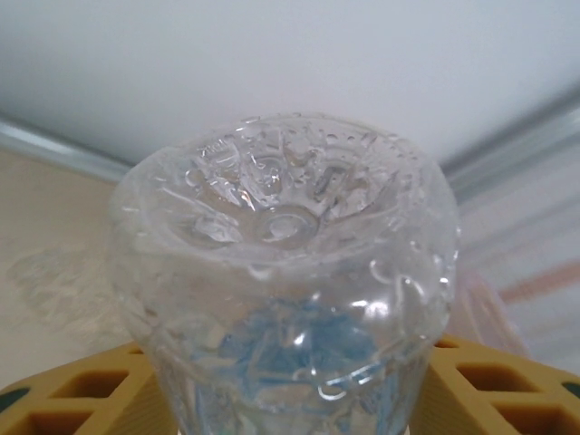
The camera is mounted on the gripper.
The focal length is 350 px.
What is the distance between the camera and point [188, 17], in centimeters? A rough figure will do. Close to 42cm.
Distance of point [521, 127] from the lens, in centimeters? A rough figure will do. The camera is 75cm from point [521, 127].
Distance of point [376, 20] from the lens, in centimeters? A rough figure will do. Roughly 48cm from the viewpoint.
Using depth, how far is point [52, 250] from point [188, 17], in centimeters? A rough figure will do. approx 31cm
